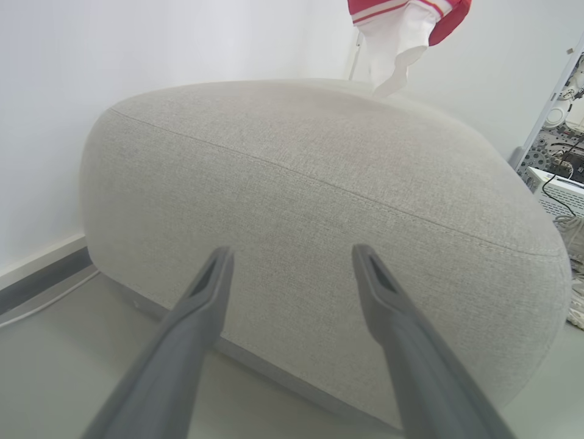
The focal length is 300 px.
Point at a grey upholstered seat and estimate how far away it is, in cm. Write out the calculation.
Position in the image: (288, 171)
Edges: (107, 111), (549, 348)
Apparent size = √((549 − 107)² + (348 − 111)²) = 502 px
Actual size ≈ 50.5 cm
Distance from the camera = focal length × actual size / apparent size = 300 × 50.5 / 502 = 30.2 cm
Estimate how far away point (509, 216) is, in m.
0.256
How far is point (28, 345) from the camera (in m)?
0.416
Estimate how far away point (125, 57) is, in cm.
48.3
